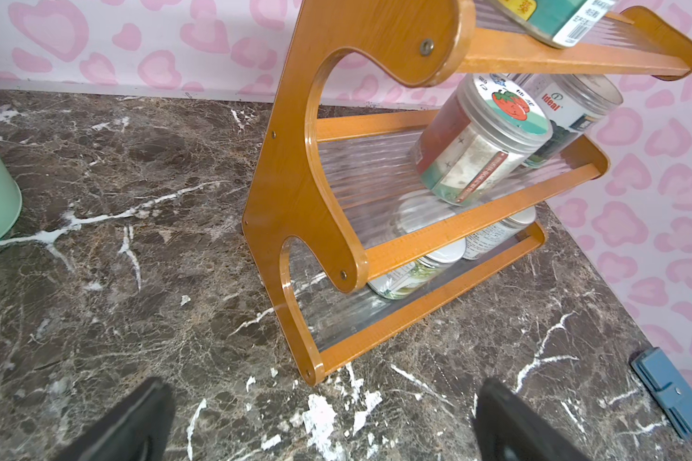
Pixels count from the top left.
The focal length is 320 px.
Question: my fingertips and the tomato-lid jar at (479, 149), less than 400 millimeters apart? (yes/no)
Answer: yes

